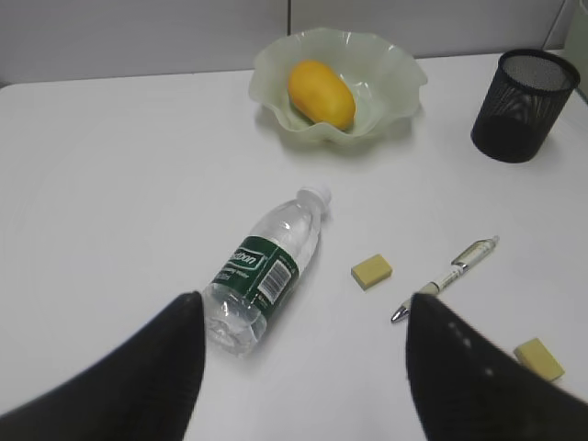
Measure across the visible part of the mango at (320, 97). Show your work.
Physical size ≈ 5.9 cm
Opposite edges: (304, 114), (339, 79)
Apparent size = √((339 - 304)² + (114 - 79)²) = 49 px
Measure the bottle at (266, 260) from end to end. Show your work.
Physical size ≈ 17.1 cm
Opposite edges: (215, 341), (313, 187)
Apparent size = √((313 - 215)² + (341 - 187)²) = 183 px
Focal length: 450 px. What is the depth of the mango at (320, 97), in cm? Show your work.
Distance = focal length × physical size / apparent size = 450 × 5.9 / 49 = 54.2 cm
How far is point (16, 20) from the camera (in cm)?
55.5
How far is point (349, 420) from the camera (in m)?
0.344
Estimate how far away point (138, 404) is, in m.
0.077
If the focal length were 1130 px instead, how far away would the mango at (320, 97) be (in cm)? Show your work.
Distance = focal length × physical size / apparent size = 1130 × 5.9 / 49 = 136.1 cm
